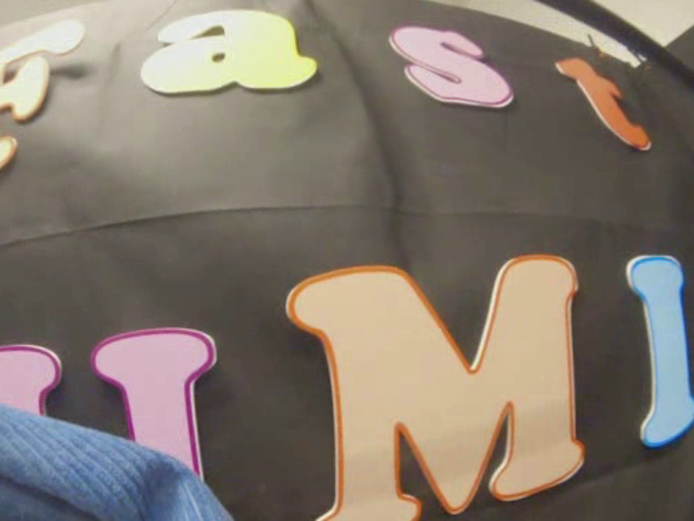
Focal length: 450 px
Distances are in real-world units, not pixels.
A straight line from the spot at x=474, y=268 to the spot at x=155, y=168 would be thirty-seven centimetres long.
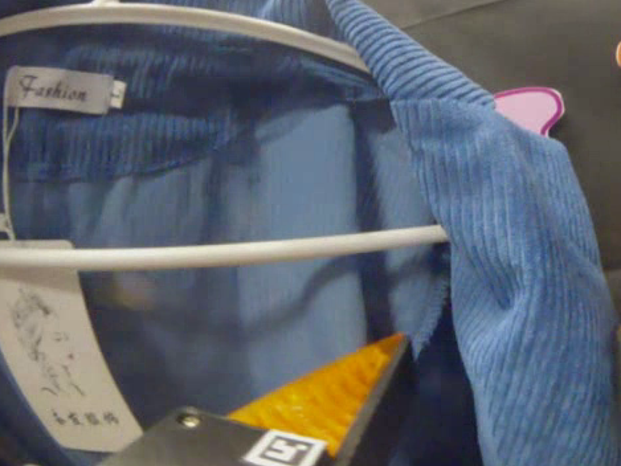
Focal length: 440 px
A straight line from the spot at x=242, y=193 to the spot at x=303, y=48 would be eight centimetres long.
